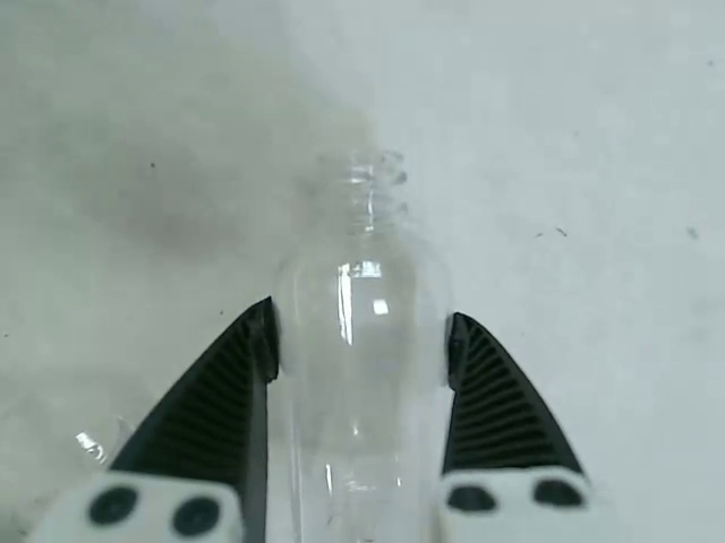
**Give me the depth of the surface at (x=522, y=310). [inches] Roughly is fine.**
Its depth is about 6 inches.

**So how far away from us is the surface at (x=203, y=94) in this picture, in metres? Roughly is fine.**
0.13 metres.

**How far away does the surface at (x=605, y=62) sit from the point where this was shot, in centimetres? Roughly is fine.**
I'd estimate 12 centimetres.

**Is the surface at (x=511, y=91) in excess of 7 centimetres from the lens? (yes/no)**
yes

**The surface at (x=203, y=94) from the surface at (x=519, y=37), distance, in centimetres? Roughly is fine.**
Somewhere around 8 centimetres.

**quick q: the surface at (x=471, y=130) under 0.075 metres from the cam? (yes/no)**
no

